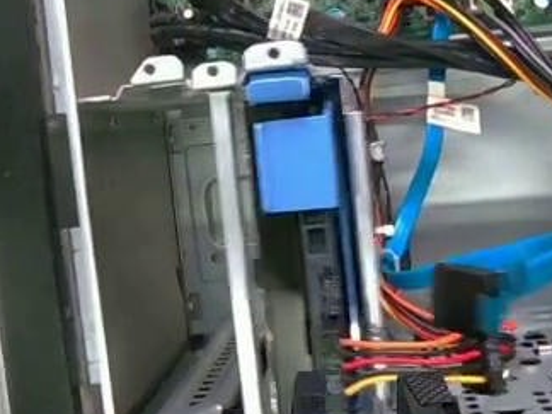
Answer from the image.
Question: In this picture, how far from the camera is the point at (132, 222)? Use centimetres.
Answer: About 29.3 centimetres

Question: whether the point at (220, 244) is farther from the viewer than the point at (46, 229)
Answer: Yes

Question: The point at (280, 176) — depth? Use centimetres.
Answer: About 19.5 centimetres

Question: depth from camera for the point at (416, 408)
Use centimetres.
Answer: About 14.3 centimetres

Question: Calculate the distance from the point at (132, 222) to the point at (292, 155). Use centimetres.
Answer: About 12.0 centimetres

